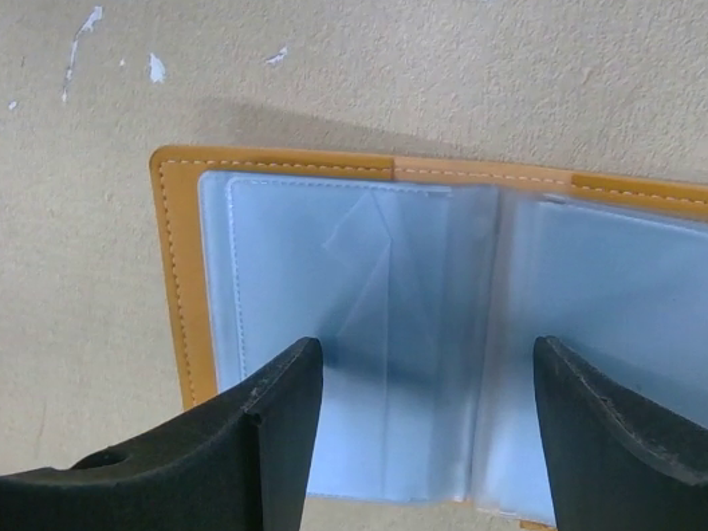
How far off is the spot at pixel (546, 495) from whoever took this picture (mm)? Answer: 156
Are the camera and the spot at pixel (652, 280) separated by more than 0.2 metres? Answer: No.
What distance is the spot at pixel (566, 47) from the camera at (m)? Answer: 0.125
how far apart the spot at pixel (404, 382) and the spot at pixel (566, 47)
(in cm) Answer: 9.1
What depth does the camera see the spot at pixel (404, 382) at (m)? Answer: 0.154
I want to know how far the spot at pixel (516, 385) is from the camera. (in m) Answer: 0.149
